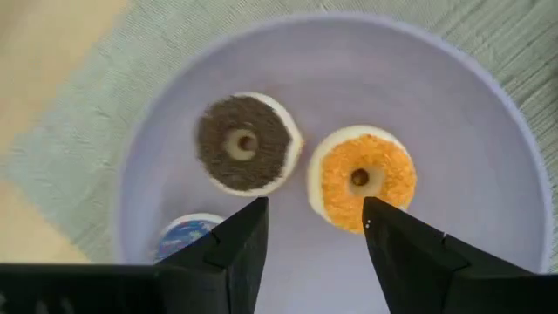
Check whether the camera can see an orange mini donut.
Yes.
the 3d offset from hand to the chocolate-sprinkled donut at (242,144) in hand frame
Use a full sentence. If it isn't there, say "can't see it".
The displacement from the fingertips to the chocolate-sprinkled donut at (242,144) in the end-effector frame is 0.028 meters to the left, 0.018 meters up and 0.026 meters forward.
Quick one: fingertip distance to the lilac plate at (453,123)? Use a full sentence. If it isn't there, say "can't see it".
The distance separating the lilac plate at (453,123) from the fingertips is 0.079 meters.
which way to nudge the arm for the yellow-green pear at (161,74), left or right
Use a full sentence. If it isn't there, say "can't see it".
can't see it
